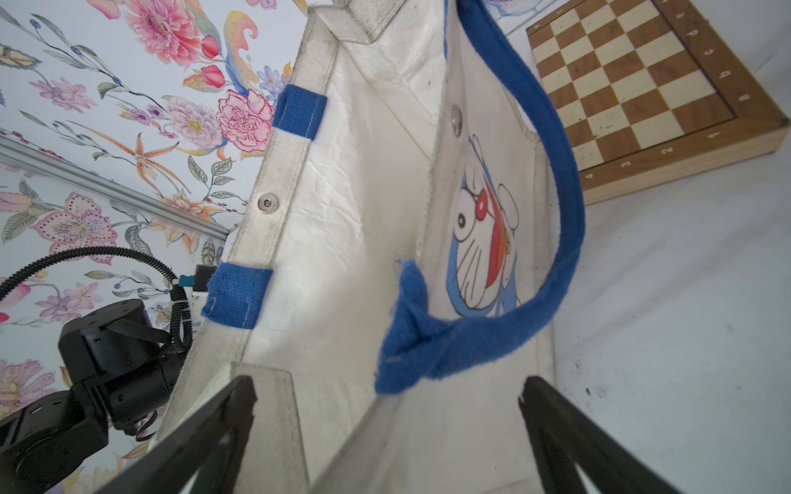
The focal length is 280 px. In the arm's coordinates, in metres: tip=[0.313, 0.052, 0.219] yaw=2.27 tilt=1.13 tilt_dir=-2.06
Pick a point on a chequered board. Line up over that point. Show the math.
Chequered board: pixel (633, 95)
Going straight down, the gripper lands at: (537, 407)
Error right in the image ≈ 0.145 m
Error up in the image ≈ 0.225 m
Image right, in the arm's axes = (cos(yaw), sin(yaw)) = (cos(2.27), sin(2.27)) = (-0.644, 0.765)
Image up, in the arm's axes = (-sin(yaw), cos(yaw)) = (-0.765, -0.644)
Move = error right × image right + error up × image up = 0.145 × (-0.644, 0.765) + 0.225 × (-0.765, -0.644) = (-0.266, -0.034) m
Target = tip + move = (0.313, 0.052) + (-0.266, -0.034) = (0.047, 0.018) m
Distance to move = √((-0.266)² + (-0.034)²) = 0.268 m
Lined up already (within 0.02 m)? 0.268 ≥ 0.02, so no
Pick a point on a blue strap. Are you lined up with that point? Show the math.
Blue strap: pixel (300, 105)
Going straight down, the gripper lands at: (537, 407)
Error right in the image ≈ -0.080 m
Error up in the image ≈ 0.198 m
Image right, in the arm's axes = (cos(yaw), sin(yaw)) = (cos(2.27), sin(2.27)) = (-0.644, 0.765)
Image up, in the arm's axes = (-sin(yaw), cos(yaw)) = (-0.765, -0.644)
Move = error right × image right + error up × image up = -0.080 × (-0.644, 0.765) + 0.198 × (-0.765, -0.644) = (-0.100, -0.189) m
Target = tip + move = (0.313, 0.052) + (-0.100, -0.189) = (0.213, -0.137) m
Distance to move = √((-0.100)² + (-0.189)²) = 0.214 m
Lined up (within 0.02 m)? 0.214 ≥ 0.02, so no
